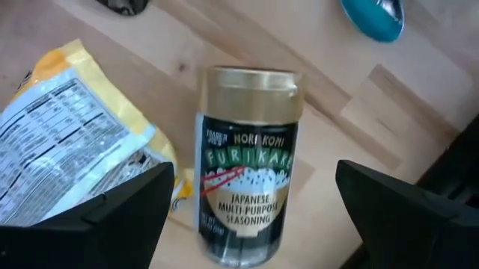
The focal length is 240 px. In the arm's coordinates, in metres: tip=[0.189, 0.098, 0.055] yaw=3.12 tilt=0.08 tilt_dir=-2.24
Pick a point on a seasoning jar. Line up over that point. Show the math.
Seasoning jar: at (247, 179)
Where the gripper would land: (258, 163)
Error right in the picture: about -0.005 m
Error up in the picture: about -0.008 m
Picture right, in the arm's axes = (cos(yaw), sin(yaw)) = (cos(3.12), sin(3.12)) = (-1.000, 0.022)
Picture up, in the arm's axes = (-sin(yaw), cos(yaw)) = (-0.022, -1.000)
Move = error right * picture right + error up * picture up = -0.005 * (-1.000, 0.022) + (-0.008) * (-0.022, -1.000) = (0.005, 0.008) m
Goal = tip + move = (0.189, 0.098) + (0.005, 0.008) = (0.194, 0.106) m
Distance to move = sqrt(0.005^2 + 0.008^2) = 0.009 m
Lined up already (within 0.02 m)? 0.009 < 0.02, so yes
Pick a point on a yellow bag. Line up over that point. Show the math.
Yellow bag: at (74, 156)
Where the gripper would land: (258, 163)
Error right in the picture: about -0.101 m
Error up in the picture: about -0.002 m
Picture right, in the arm's axes = (cos(yaw), sin(yaw)) = (cos(3.12), sin(3.12)) = (-1.000, 0.022)
Picture up, in the arm's axes = (-sin(yaw), cos(yaw)) = (-0.022, -1.000)
Move = error right * picture right + error up * picture up = -0.101 * (-1.000, 0.022) + (-0.002) * (-0.022, -1.000) = (0.101, 0.000) m
Goal = tip + move = (0.189, 0.098) + (0.101, 0.000) = (0.290, 0.098) m
Distance to move = sqrt(0.101^2 + 0.000^2) = 0.101 m
Lined up already (within 0.02 m)? 0.101 >= 0.02, so no
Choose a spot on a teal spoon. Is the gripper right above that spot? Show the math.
Teal spoon: at (375, 18)
Where the gripper would land: (258, 163)
Error right in the picture: about 0.070 m
Error up in the picture: about 0.073 m
Picture right, in the arm's axes = (cos(yaw), sin(yaw)) = (cos(3.12), sin(3.12)) = (-1.000, 0.022)
Picture up, in the arm's axes = (-sin(yaw), cos(yaw)) = (-0.022, -1.000)
Move = error right * picture right + error up * picture up = 0.070 * (-1.000, 0.022) + 0.073 * (-0.022, -1.000) = (-0.072, -0.071) m
Goal = tip + move = (0.189, 0.098) + (-0.072, -0.071) = (0.117, 0.027) m
Distance to move = sqrt((-0.072)^2 + (-0.071)^2) = 0.101 m
Lined up (within 0.02 m)? 0.101 >= 0.02, so no
